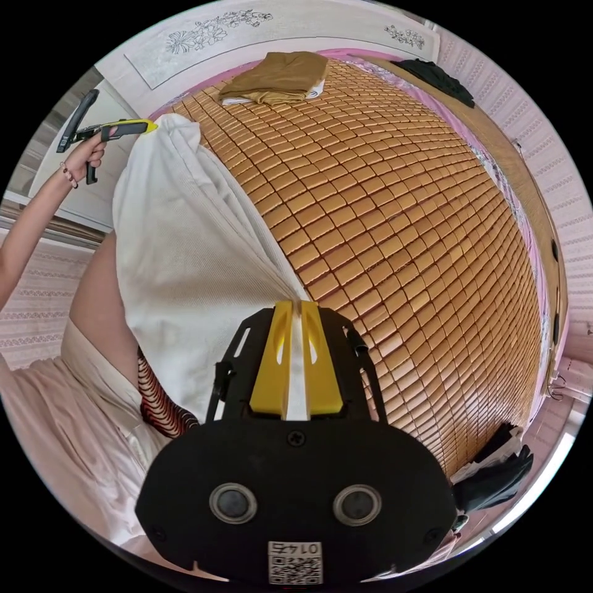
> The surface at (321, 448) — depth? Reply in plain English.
1.6 inches.
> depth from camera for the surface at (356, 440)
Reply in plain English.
About 1.7 inches.
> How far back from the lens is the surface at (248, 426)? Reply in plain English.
Roughly 1.8 inches.
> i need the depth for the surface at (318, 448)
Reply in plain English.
Its depth is about 1.6 inches.
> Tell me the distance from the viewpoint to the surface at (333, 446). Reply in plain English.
Maybe 1.6 inches.
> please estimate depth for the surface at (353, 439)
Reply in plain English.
About 1.7 inches.
